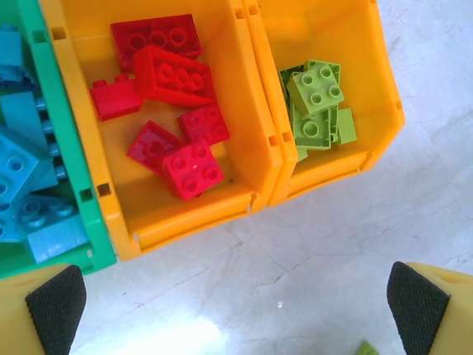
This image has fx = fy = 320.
Put a dot at the midpoint of the lime green lego at (314, 88) and the blue lego at (12, 165): is the lime green lego at (314, 88) to the dot's left or right?
right
To get the blue brick at (51, 223) sliding away from the lime green lego at (314, 88), which side of it do I hit, left or right, camera view?
right
With the picture turned half a revolution, where would the blue brick at (51, 223) lie relative to the gripper, right or left?
right
If pixels are streamed from the bottom row upward, does the blue brick at (51, 223) arrive before the blue lego at (12, 165)?
yes
